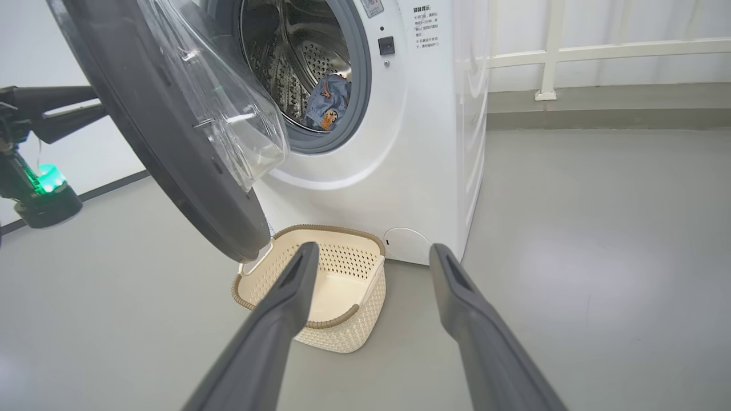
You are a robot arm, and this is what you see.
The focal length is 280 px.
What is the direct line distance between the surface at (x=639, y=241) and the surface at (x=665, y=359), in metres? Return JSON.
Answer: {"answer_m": 0.27}
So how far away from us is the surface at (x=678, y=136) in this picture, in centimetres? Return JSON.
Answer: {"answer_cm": 85}
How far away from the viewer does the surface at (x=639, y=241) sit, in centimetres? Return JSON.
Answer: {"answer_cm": 58}
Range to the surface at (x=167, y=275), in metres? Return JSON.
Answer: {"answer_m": 0.83}
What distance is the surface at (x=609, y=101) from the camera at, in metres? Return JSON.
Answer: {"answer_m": 0.99}
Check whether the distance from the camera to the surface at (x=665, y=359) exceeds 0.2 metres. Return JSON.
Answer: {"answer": true}
